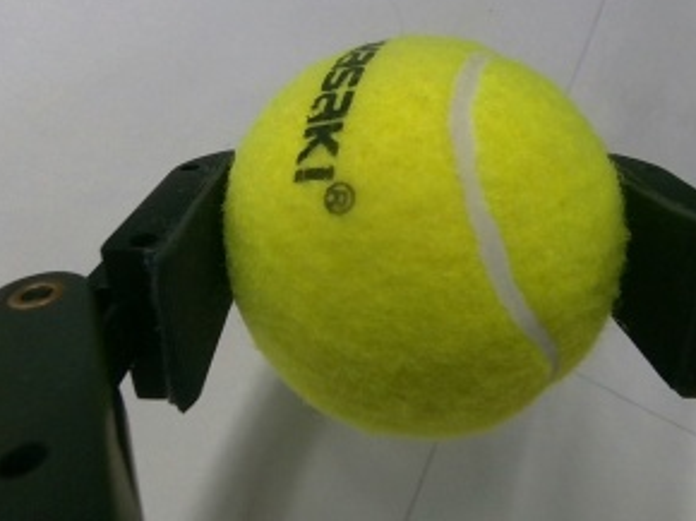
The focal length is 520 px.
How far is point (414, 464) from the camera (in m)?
0.13
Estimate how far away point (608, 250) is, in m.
0.08
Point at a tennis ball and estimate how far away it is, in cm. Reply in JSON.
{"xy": [426, 231], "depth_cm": 7.2}
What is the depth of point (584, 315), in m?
0.08
